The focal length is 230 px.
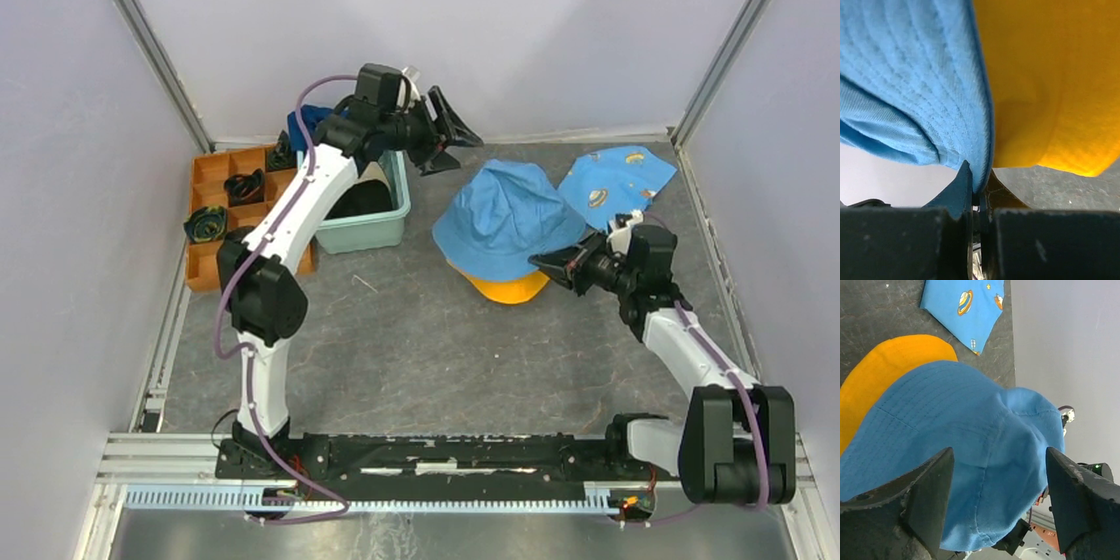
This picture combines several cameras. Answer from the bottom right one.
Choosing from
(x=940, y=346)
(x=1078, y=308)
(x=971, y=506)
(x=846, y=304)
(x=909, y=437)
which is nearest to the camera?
(x=971, y=506)

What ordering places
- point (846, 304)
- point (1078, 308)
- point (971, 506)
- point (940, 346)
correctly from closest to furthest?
point (971, 506) < point (940, 346) < point (846, 304) < point (1078, 308)

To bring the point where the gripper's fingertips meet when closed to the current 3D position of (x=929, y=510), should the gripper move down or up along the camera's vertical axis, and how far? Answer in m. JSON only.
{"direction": "down", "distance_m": 0.019}

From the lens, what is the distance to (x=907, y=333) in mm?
395

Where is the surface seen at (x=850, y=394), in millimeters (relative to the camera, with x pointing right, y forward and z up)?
(-119, 220, 24)

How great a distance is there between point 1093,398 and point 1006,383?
0.849ft

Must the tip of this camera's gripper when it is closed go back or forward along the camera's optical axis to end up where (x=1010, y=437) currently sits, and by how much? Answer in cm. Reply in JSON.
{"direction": "forward", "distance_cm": 3.2}

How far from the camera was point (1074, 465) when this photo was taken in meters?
0.10

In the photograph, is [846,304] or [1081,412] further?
[1081,412]

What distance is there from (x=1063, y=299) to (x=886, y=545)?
67.5 centimetres

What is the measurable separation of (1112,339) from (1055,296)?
0.631ft

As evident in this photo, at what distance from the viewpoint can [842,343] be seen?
32.3cm

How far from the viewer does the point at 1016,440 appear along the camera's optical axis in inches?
7.05

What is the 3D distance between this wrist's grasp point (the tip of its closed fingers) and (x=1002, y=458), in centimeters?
3.5

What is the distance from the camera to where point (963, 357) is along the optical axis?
20.14 inches

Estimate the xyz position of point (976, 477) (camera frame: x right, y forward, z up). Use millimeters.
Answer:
(-3, 182, -46)

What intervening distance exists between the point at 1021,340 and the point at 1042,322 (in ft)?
0.27

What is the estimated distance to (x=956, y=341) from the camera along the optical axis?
0.48 meters

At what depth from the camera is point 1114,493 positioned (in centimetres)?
6.7

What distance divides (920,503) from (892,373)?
16.7 cm

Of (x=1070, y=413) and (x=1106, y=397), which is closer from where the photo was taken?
(x=1070, y=413)

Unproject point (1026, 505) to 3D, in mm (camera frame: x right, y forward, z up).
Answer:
(35, 170, -66)

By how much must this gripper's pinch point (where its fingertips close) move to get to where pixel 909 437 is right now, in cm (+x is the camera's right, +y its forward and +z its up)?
(-7.2, 5.1, 0.4)

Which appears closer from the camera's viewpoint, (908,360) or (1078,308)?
(908,360)

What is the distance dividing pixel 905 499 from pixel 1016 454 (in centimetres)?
11.5

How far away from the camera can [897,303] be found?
1.225ft

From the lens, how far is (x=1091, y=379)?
0.62 m
